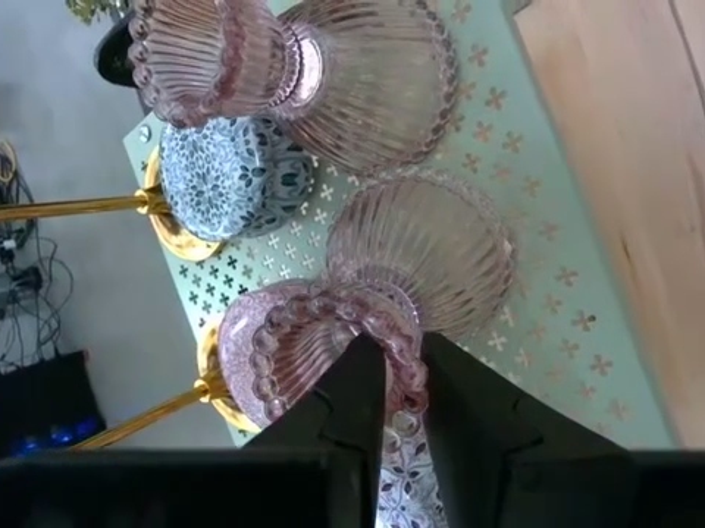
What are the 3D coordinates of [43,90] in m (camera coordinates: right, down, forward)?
(-1.401, -0.788, 2.163)

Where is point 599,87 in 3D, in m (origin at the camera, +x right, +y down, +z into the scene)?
(0.138, -0.099, 0.263)

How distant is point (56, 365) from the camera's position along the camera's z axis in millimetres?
2372

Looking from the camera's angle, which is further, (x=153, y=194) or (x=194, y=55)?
(x=153, y=194)

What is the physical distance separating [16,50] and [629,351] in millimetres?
2843

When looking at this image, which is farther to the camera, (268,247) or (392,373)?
(268,247)

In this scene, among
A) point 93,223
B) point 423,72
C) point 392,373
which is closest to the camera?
point 392,373

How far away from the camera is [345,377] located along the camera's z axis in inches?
3.13

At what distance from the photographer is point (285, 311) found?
10.8cm

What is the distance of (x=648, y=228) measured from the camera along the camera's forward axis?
0.260 metres

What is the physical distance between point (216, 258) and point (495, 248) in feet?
0.505

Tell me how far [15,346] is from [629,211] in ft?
10.111

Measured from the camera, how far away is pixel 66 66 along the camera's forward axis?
2029 mm

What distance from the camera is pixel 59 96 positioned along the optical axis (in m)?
2.096

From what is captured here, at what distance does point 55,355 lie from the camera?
2.501 metres

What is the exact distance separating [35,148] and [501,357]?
2.700m

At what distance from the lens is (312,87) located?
0.142 m

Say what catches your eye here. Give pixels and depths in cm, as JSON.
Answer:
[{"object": "blue-and-white patterned holder", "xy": [231, 176], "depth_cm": 17.8}]
